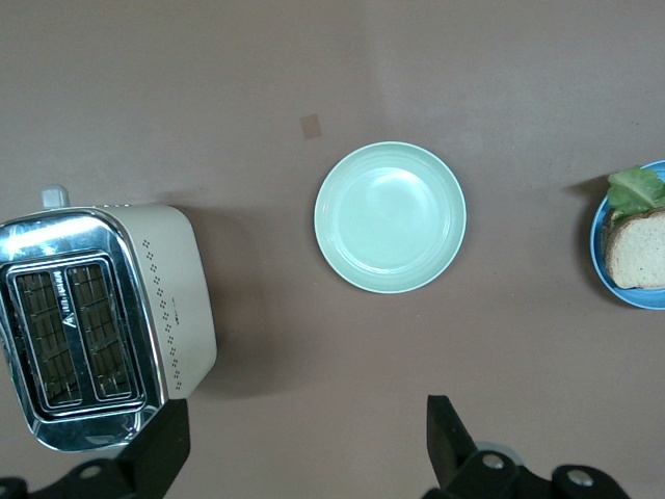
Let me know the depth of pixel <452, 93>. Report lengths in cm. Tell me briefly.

That's 52.8 cm.

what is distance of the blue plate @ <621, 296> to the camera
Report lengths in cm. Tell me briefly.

About 53.9 cm.

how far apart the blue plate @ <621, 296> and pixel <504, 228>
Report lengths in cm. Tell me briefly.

They're about 18.1 cm apart.

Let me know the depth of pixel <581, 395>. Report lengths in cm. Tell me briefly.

Around 58.1 cm.

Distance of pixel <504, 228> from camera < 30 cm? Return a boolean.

false

